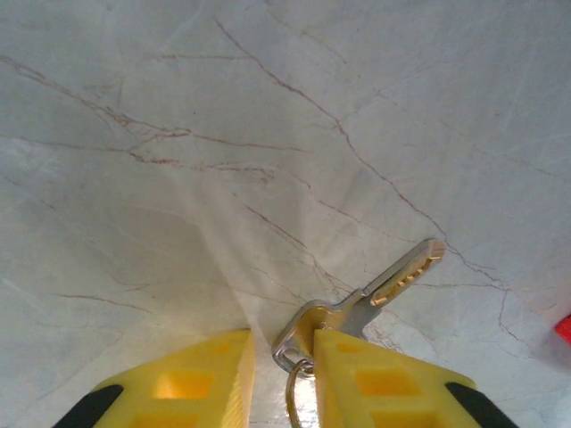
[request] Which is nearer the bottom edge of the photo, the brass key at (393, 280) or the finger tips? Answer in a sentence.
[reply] The finger tips are nearer the bottom of the photo than the brass key at (393, 280).
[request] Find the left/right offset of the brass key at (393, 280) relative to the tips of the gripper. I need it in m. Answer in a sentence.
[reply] The left-right offset of the brass key at (393, 280) with respect to the end effector is 0.028 m to the right.
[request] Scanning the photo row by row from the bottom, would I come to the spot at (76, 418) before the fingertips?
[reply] Yes.
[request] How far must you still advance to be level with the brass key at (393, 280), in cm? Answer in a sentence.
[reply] Along the gripper's pointing direction, the brass key at (393, 280) lies ahead of the fingertips by 0.5 cm.
